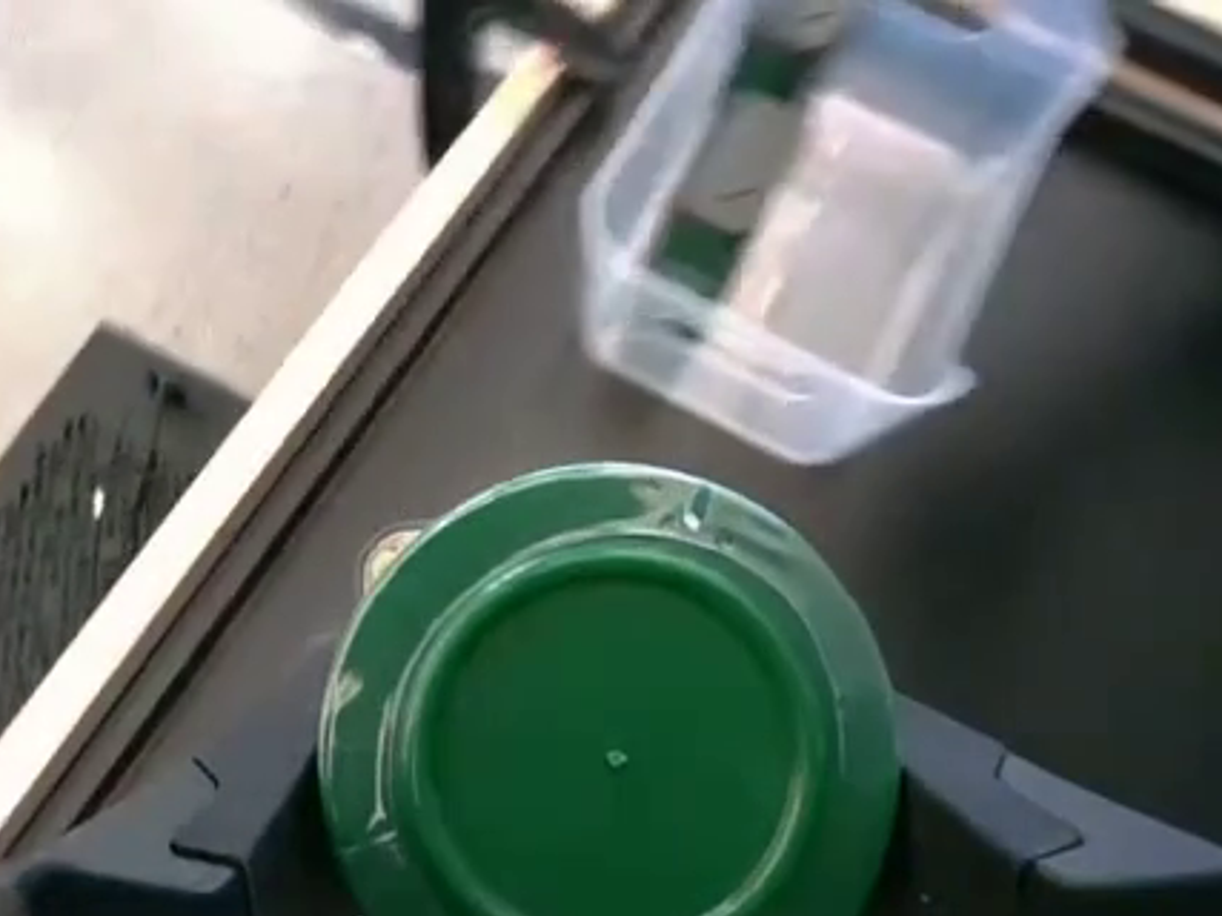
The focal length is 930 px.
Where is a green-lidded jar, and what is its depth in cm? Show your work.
Location: (611, 757)
Endpoints: (321, 747), (894, 747)
Span in the image = 894 - 321 = 573 px
True span ≈ 4.5 cm
Distance from the camera = focal length * true span / span in the image = 930 * 4.5 / 573 = 7.3 cm
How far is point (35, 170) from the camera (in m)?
1.331
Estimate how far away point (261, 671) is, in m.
0.344
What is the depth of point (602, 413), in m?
0.379
